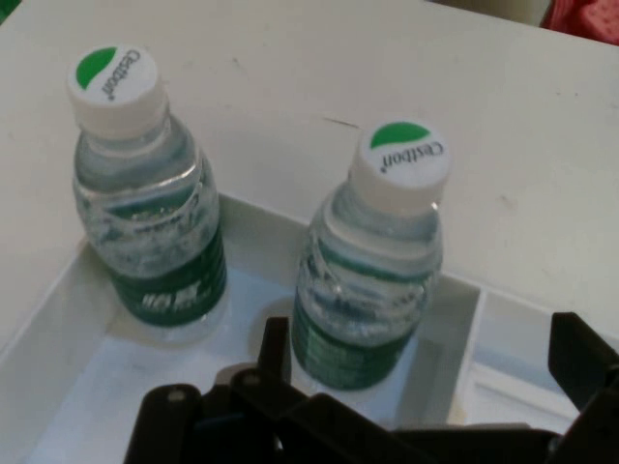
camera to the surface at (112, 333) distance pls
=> Estimated at 13.7 in.
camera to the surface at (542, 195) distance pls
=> Estimated at 16.7 in.
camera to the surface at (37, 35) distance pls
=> Estimated at 19.0 in.
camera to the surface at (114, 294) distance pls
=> Estimated at 13.4 in.
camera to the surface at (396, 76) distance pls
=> Estimated at 18.9 in.
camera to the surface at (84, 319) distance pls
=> Estimated at 12.4 in.
